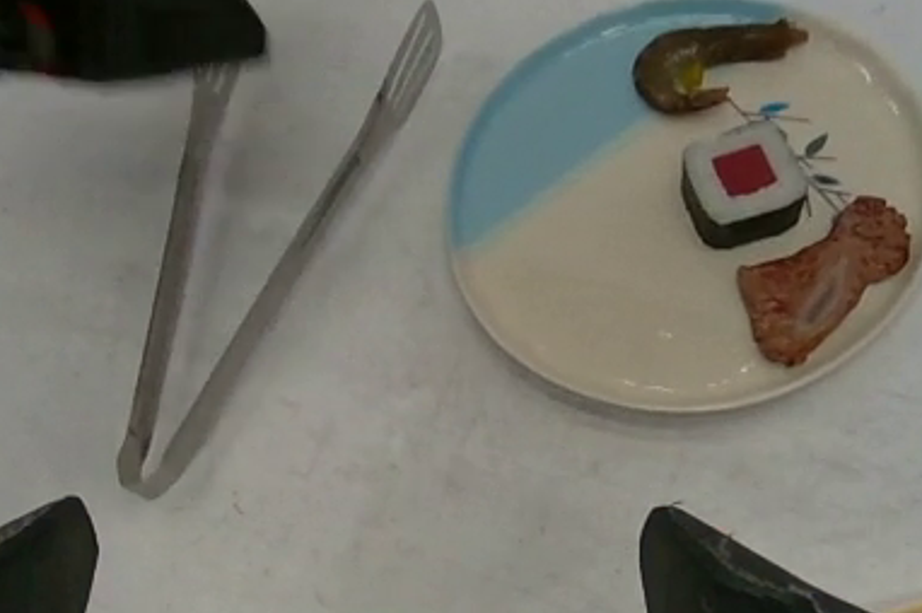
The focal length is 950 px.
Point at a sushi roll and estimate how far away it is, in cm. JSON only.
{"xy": [744, 179], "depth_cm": 38.2}
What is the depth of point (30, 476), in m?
0.464
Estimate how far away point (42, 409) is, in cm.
47.6
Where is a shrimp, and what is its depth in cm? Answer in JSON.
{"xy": [669, 71], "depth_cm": 42.9}
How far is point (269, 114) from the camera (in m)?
0.502
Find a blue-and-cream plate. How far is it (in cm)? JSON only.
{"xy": [582, 264], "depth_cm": 41.7}
